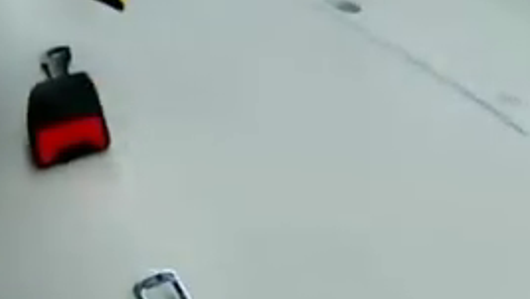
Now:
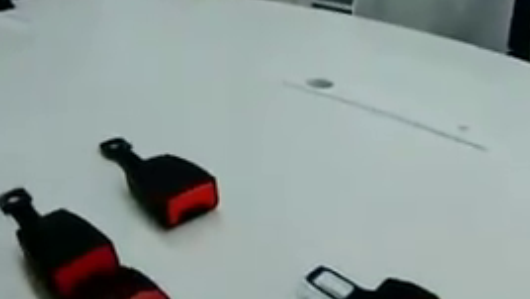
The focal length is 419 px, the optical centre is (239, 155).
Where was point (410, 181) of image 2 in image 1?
[399, 163]
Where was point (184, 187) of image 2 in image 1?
[66, 119]
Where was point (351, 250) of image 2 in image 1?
[247, 252]
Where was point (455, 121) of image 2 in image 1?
[506, 91]
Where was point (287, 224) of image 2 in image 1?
[185, 191]
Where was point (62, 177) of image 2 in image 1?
out of view
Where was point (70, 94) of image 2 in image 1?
out of view
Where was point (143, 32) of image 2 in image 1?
out of view
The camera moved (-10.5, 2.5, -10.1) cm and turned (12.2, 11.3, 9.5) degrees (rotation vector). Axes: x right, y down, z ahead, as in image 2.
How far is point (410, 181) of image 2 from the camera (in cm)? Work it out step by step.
Same point in image 1: (399, 163)
Lens distortion: too large to triangulate
Estimated depth: about 37.3 cm
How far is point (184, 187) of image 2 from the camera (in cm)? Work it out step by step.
Same point in image 1: (66, 119)
Lens distortion: too large to triangulate
Estimated depth: about 30.6 cm
